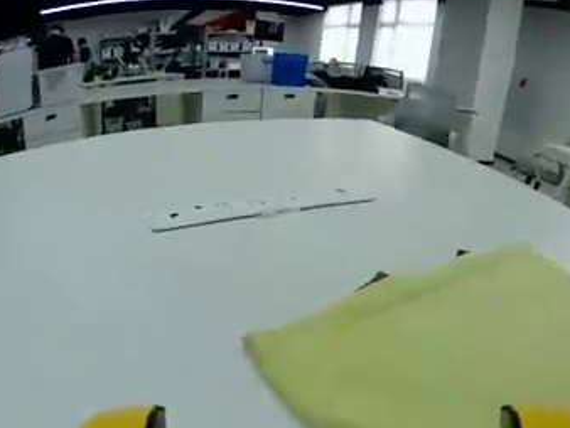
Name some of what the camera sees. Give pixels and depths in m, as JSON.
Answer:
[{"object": "white strip", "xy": [260, 206], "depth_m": 0.431}]

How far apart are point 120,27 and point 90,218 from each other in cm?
692.0

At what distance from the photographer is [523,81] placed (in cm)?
405.3

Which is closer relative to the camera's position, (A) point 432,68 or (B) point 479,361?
(B) point 479,361

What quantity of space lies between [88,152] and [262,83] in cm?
220.4

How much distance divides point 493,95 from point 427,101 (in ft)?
6.473

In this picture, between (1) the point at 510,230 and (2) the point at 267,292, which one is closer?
(2) the point at 267,292

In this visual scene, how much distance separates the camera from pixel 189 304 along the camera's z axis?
10.27 inches

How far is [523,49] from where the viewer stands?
3.945 metres

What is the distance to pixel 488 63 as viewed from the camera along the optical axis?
3604 millimetres

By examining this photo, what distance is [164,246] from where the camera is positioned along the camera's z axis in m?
0.339

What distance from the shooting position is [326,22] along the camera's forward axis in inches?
260.35

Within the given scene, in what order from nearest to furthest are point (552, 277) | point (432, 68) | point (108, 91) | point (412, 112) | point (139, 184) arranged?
point (552, 277)
point (139, 184)
point (108, 91)
point (412, 112)
point (432, 68)

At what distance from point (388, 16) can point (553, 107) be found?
3.367 meters

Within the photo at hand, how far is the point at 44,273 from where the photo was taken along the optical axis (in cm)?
28.3

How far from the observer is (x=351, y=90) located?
8.851 ft

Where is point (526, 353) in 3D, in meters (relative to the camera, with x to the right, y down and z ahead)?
(0.182, 0.102, 0.208)

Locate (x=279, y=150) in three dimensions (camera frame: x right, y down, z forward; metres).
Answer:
(-0.013, -0.122, 0.679)
